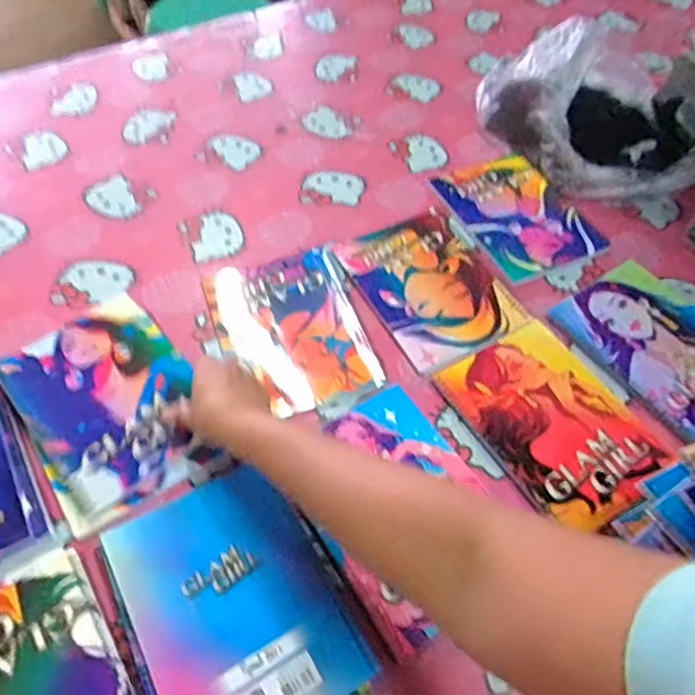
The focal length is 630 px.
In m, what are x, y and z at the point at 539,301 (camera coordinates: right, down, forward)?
(0.213, -0.052, 0.697)

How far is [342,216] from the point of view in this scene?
0.773 m

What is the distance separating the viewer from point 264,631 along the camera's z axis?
490 mm

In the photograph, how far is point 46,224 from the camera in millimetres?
749

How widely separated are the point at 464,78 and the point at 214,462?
715mm

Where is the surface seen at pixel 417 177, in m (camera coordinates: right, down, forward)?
(0.094, -0.229, 0.828)

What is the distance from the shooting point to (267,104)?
916 millimetres

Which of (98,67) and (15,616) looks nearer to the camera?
(15,616)

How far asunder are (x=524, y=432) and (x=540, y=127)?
0.430 metres

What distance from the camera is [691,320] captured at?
2.256 ft

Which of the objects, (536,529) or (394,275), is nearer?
(536,529)

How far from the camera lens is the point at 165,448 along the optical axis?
1.870 feet

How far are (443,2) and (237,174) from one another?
61.0 cm

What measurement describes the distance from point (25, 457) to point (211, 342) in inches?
7.91

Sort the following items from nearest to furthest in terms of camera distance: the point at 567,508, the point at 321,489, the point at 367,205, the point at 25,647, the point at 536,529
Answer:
the point at 536,529, the point at 321,489, the point at 25,647, the point at 567,508, the point at 367,205

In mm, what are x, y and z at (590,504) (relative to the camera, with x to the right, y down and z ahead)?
(216, 139, 569)

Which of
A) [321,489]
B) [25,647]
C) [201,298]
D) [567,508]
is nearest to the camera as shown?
[321,489]

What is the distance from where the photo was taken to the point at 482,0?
3.751ft

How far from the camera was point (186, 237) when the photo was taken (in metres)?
0.742

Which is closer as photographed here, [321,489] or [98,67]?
[321,489]

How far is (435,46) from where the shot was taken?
1024mm

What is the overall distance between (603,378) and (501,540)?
1.213ft

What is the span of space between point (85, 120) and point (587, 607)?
875 mm
